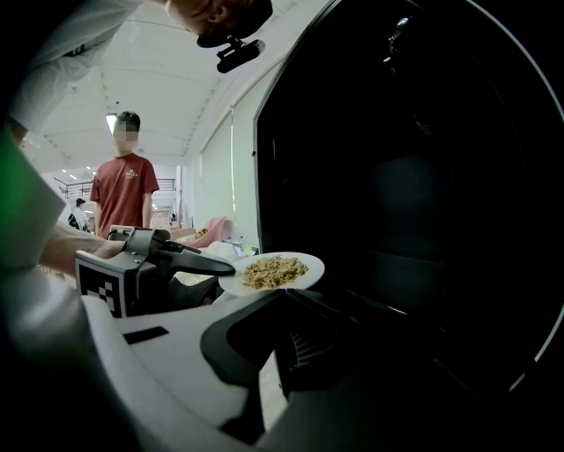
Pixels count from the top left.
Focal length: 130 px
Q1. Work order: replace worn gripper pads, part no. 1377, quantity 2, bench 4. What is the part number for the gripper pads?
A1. Part no. 1377

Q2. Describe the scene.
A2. A hand-held gripper holds a white plate of brownish, grainy food beside a large dark opening or panel. A person in a dark red T-shirt stands in the background of a bright, white room, and part of another person's head shows upside down at the top.

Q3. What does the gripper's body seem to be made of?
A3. It seems to be made mostly of dark, hard plastic.

Q4. Compute the depth of the spot at 397,221 in camera coordinates.
A4. 309 mm

Q5. Estimate how far from the lens the plate at 273,272 is.
A5. 174 mm

